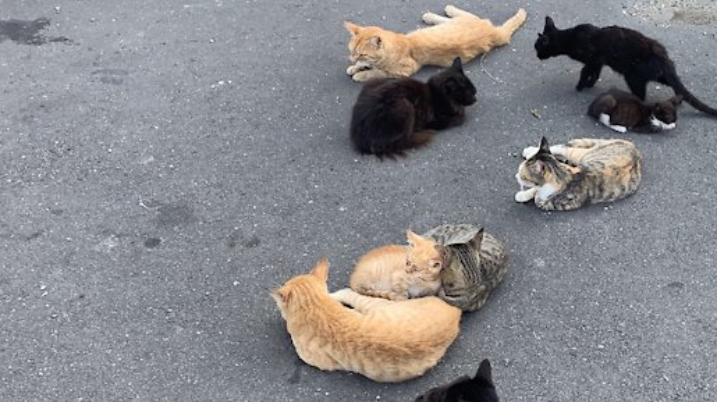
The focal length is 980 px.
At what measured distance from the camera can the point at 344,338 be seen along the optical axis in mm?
4153

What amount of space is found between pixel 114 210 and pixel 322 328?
1.65 m

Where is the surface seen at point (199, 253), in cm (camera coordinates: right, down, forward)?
(-76, 26, 507)

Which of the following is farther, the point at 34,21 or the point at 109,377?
the point at 34,21

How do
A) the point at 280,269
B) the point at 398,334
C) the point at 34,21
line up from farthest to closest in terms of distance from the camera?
the point at 34,21 → the point at 280,269 → the point at 398,334

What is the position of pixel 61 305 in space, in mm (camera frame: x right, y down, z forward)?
(-1322, 476, 4851)

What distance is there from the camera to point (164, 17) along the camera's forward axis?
6827 mm

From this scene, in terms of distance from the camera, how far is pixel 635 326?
449cm

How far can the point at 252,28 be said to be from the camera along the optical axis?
264 inches

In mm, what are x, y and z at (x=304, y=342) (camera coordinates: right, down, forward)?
(-221, 606, 4316)

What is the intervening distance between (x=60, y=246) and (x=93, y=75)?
1.52m

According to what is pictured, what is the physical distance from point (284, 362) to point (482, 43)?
2.77 m

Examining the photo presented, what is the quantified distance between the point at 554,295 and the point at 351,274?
3.21 ft

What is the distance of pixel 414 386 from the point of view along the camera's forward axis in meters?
4.25

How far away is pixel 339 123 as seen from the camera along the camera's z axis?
5.86 metres

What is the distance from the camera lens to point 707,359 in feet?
14.1

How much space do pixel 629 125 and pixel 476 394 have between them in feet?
8.28

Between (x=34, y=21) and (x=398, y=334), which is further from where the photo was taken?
(x=34, y=21)

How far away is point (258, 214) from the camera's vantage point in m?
5.27

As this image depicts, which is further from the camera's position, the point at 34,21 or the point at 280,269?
the point at 34,21

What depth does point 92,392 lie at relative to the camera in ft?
14.5

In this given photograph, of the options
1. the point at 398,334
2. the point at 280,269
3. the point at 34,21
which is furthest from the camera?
the point at 34,21

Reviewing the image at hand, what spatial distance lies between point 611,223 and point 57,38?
3.73 metres
